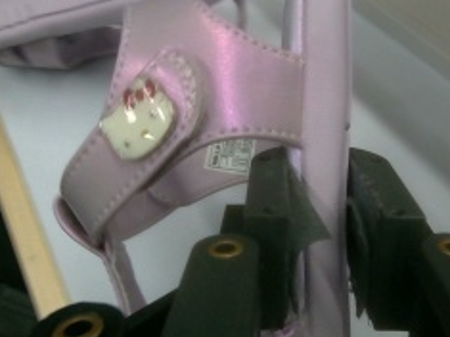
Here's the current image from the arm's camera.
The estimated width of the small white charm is 2 centimeters.
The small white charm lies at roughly 10 centimeters from the camera.
